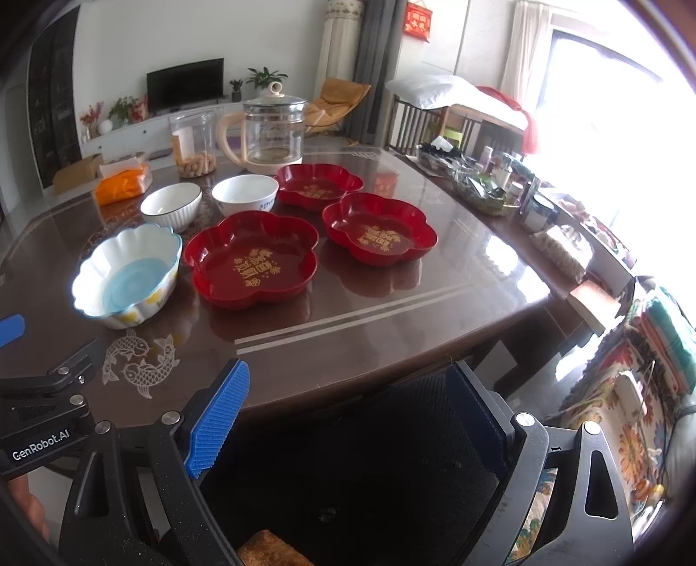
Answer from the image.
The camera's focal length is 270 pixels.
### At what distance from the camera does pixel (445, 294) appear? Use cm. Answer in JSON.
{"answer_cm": 36.3}

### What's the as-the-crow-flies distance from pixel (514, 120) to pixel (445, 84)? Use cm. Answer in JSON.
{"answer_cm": 90.1}

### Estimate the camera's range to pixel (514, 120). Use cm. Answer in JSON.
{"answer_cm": 173.7}

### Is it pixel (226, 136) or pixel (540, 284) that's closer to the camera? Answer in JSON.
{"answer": "pixel (540, 284)"}

